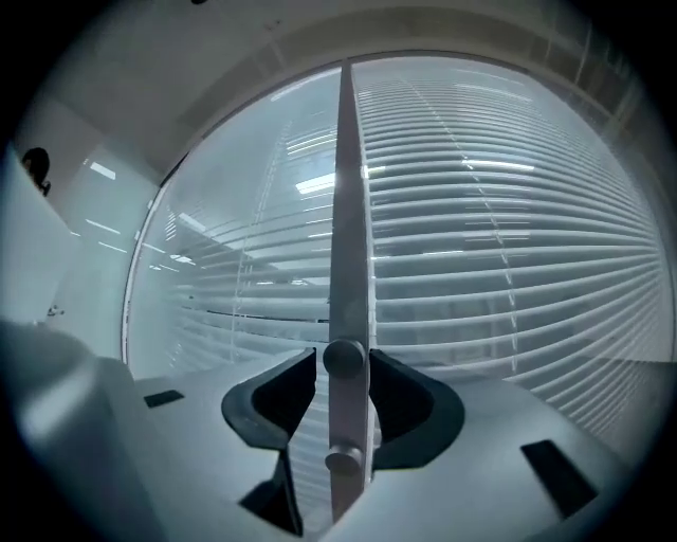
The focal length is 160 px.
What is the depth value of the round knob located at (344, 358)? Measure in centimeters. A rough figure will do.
10 centimeters
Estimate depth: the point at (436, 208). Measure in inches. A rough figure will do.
6 inches
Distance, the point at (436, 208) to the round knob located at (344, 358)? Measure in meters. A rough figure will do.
0.17 meters
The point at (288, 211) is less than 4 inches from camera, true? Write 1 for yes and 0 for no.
0
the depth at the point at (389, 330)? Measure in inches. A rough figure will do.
5 inches
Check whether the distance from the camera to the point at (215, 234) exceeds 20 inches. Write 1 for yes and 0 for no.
0
